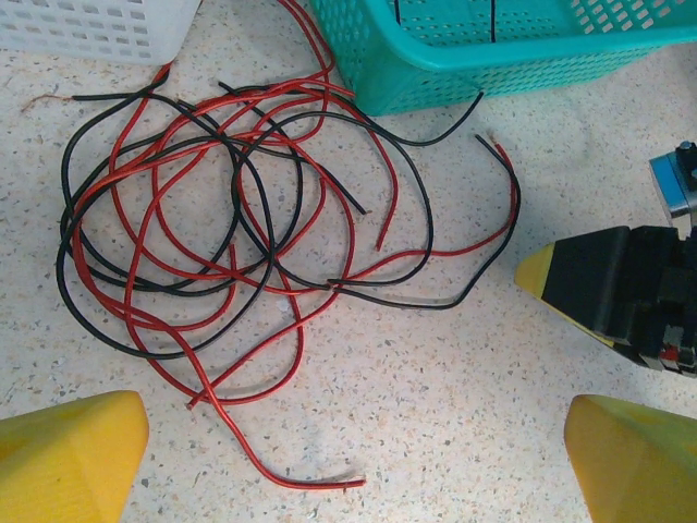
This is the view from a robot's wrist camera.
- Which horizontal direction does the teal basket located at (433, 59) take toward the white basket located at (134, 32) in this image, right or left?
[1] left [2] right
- [1] left
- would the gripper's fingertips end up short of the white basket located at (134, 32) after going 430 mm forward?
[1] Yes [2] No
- [2] No
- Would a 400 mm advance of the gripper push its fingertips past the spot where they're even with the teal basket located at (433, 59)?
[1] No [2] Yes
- [2] Yes
